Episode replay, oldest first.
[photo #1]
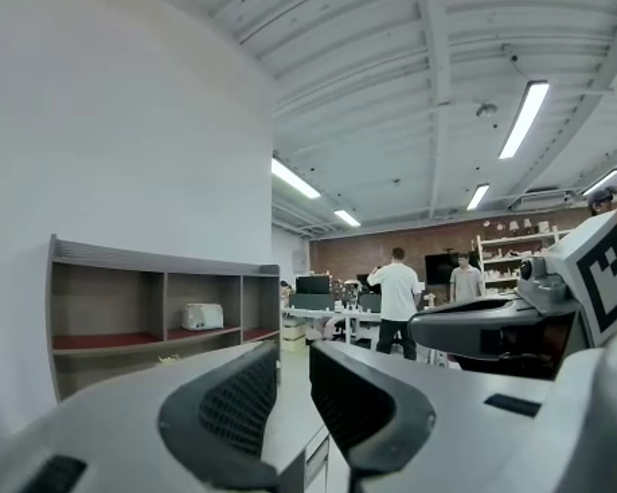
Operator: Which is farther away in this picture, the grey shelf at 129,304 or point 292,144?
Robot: Point 292,144
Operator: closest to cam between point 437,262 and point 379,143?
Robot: Point 379,143
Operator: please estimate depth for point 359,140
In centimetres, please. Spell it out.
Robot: Two hundred seven centimetres
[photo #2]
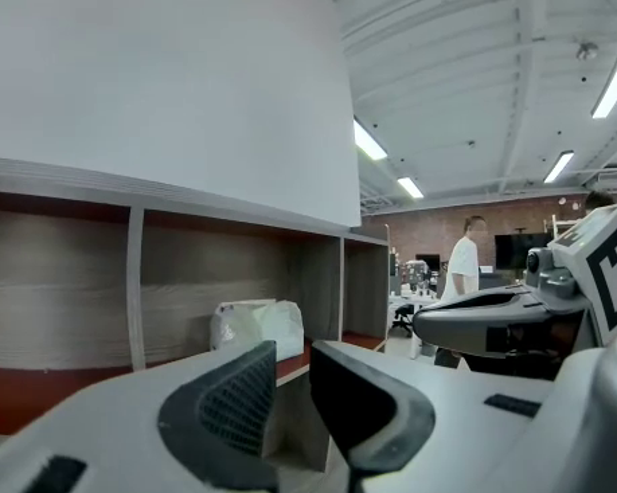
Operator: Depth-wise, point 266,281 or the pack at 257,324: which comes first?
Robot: The pack at 257,324
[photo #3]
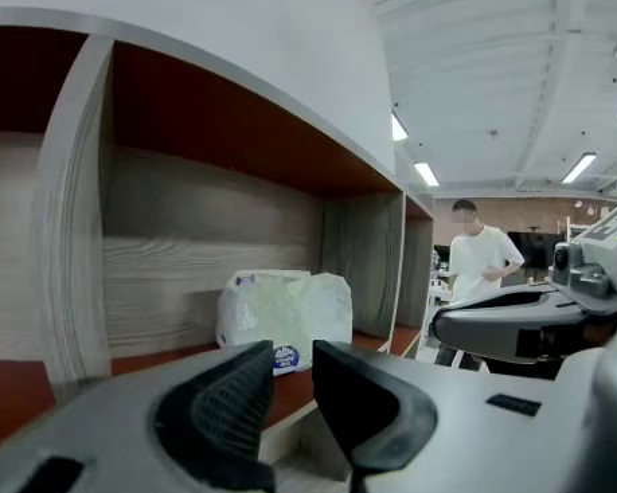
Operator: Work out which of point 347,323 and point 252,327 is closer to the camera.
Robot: Point 252,327
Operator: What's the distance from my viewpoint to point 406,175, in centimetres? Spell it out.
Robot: Three hundred seventy-five centimetres
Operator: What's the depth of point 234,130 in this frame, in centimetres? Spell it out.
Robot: Twelve centimetres
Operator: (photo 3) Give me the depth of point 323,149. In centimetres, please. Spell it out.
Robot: Fifteen centimetres
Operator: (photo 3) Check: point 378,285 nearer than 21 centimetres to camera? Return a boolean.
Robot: False
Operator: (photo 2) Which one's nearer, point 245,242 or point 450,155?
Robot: Point 245,242
